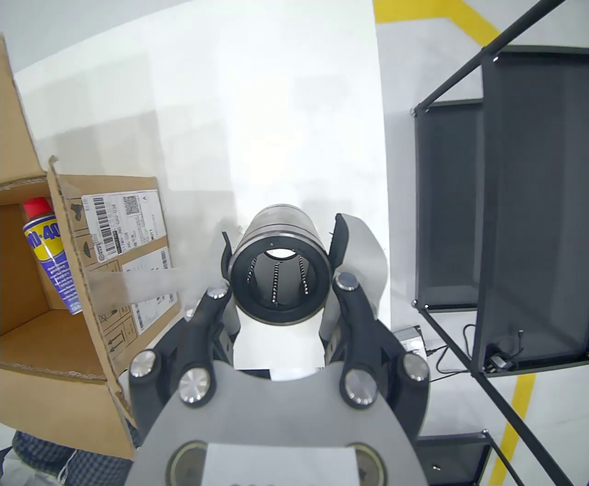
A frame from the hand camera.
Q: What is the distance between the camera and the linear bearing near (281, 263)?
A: Approximately 152 millimeters.
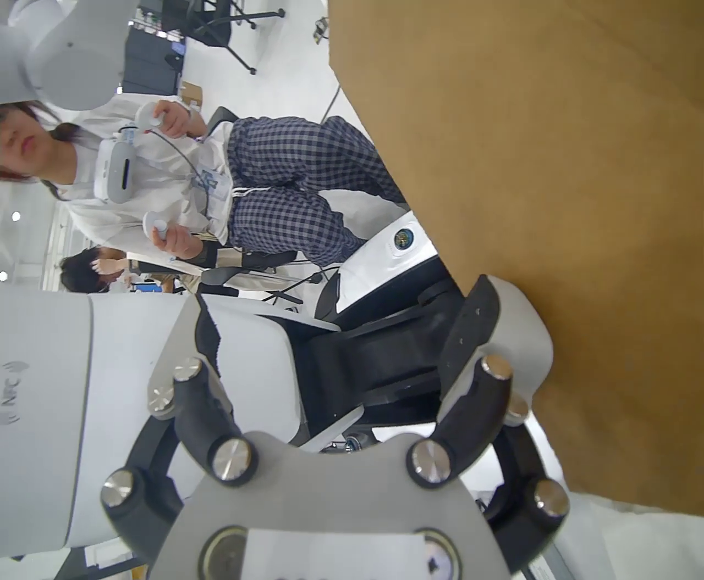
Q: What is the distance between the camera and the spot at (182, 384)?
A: Approximately 73 millimeters.
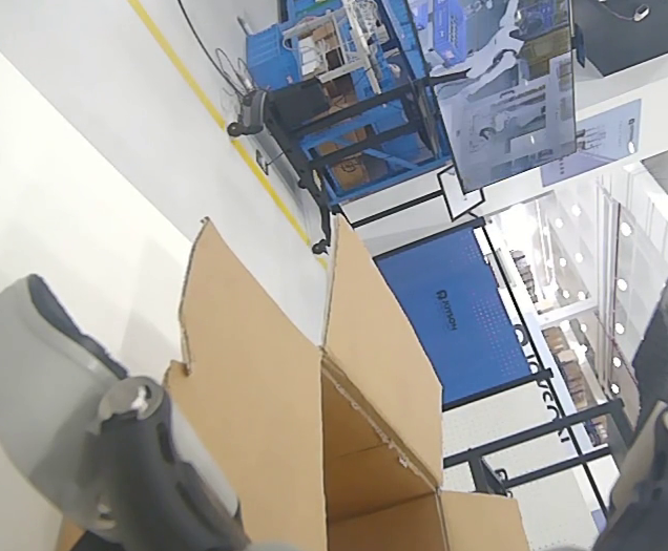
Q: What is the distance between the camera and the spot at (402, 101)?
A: Approximately 2890 millimeters.
